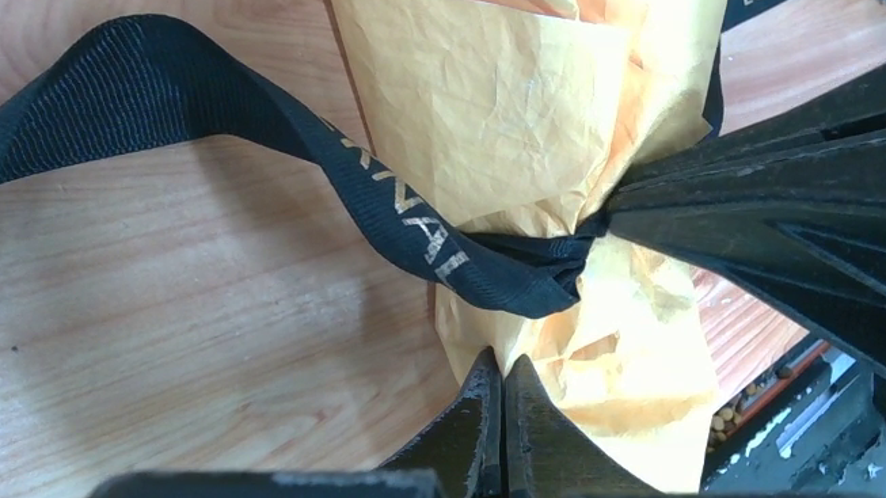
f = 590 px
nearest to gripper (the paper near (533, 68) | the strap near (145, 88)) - The paper.
